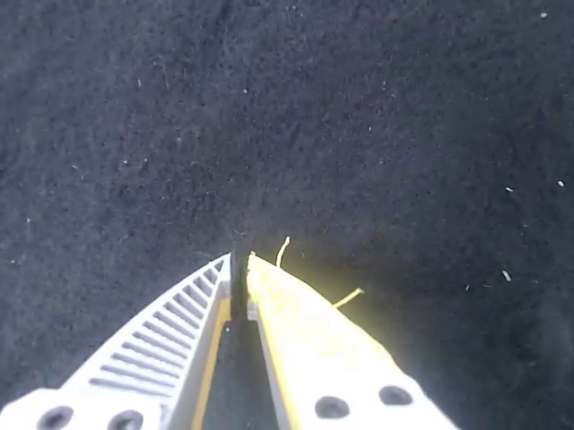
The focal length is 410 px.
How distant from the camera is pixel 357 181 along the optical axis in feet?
0.424

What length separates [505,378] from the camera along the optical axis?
126 mm

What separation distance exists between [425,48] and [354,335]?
9.5cm

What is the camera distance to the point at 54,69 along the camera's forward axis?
13.0 centimetres

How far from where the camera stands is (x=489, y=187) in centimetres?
12.9

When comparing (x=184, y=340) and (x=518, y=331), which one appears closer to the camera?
(x=184, y=340)

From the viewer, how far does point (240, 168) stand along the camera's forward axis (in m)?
0.129

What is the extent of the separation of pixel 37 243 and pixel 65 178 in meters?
0.022

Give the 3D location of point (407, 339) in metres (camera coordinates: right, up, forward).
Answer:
(0.040, -0.040, 0.126)

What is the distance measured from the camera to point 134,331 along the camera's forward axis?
92 millimetres

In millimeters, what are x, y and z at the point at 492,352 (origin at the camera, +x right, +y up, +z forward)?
(66, -44, 126)

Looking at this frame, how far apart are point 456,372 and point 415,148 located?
0.070m

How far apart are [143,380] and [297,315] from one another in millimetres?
37

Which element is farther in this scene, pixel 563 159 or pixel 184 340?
pixel 563 159

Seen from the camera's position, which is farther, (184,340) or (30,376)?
(30,376)

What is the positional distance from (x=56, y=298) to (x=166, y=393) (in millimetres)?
68

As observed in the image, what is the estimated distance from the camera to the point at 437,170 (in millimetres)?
130

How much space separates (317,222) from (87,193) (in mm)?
73

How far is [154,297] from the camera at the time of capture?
12.7 centimetres

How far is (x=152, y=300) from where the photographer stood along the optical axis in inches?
4.99

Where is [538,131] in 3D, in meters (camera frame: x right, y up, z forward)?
(0.083, 0.025, 0.130)
